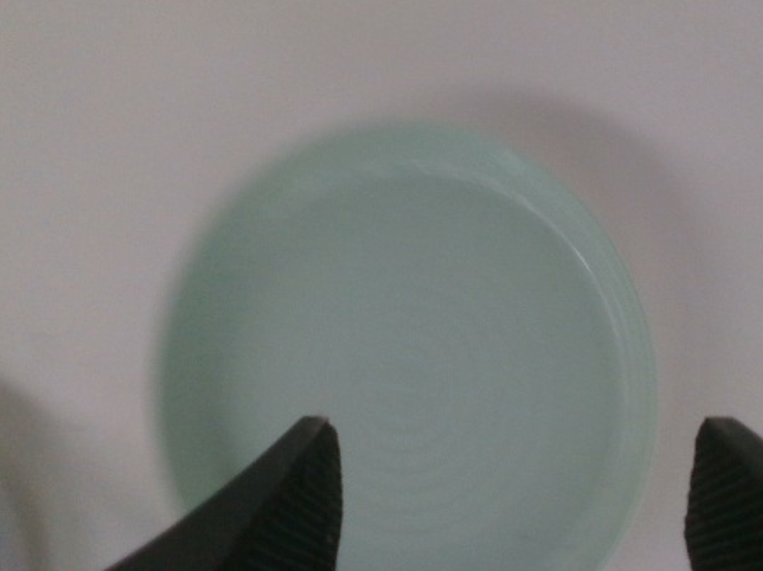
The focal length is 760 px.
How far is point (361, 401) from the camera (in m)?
0.28
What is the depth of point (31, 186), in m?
0.34
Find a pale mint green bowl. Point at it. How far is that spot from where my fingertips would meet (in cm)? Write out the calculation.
Where the fingertips would meet: at (510, 477), depth ≈ 11.9 cm
Pale mint green bowl: at (410, 304), depth ≈ 27.8 cm
Forward = object depth − fingertip depth = 27.8 − 11.9 = 15.9 cm
Right of the fingertips ≈ -2.7 cm
Down from the fingertips ≈ -2.0 cm
Total distance = √(forward² + right² + down²) = √(15.9² + (-2.7)² + (-2.0)²) = 16.3 cm
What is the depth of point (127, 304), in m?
0.32
